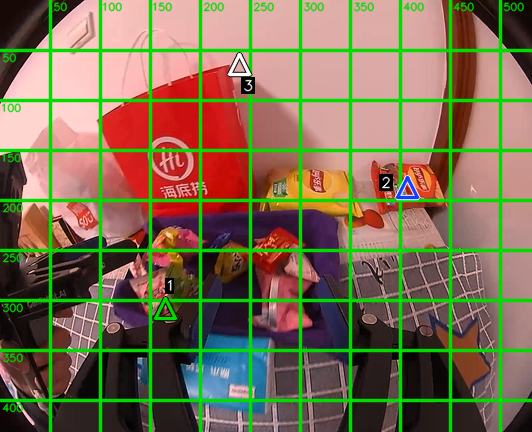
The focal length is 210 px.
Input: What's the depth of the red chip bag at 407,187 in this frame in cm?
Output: 35.5
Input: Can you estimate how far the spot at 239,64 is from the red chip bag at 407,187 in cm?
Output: 40.8
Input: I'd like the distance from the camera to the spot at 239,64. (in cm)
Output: 27.5
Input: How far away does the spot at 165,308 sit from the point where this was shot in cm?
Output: 25.0
